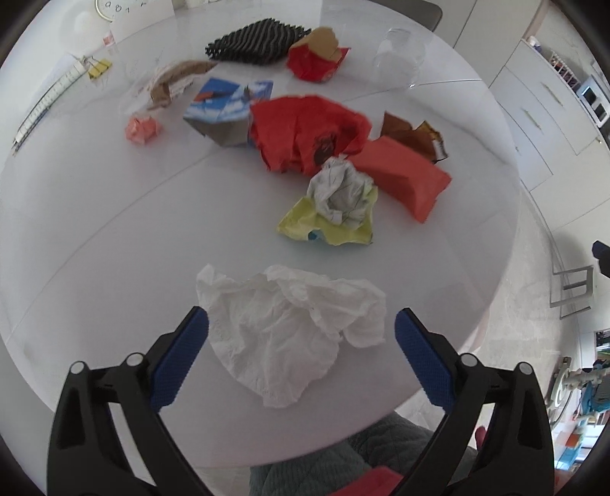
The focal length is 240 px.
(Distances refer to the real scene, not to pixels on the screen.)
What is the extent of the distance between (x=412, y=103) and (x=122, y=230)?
0.32 m

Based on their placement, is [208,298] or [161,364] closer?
[161,364]

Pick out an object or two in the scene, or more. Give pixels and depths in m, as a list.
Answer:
- glossy table (114, 248): 0.147 m
- crumpled white tissue (290, 328): 0.121 m

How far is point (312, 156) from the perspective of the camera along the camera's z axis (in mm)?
138

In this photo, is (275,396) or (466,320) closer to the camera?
(275,396)

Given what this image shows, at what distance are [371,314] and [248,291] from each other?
7.5cm

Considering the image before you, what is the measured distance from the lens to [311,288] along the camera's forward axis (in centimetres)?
12.4

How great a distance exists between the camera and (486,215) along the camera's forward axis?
176 millimetres

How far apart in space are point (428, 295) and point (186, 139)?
9.40 inches

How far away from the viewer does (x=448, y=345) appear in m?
0.07

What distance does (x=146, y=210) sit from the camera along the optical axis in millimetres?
157

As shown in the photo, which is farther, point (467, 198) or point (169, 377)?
point (467, 198)

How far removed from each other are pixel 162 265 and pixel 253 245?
2.72 inches

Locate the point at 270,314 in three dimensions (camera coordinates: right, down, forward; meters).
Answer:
(-0.016, 0.035, 0.123)

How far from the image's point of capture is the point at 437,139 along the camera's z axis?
16.9 centimetres

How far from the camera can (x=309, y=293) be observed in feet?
0.40

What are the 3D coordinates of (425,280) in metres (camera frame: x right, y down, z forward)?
(0.092, 0.023, 0.154)

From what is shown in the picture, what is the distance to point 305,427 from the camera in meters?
0.12
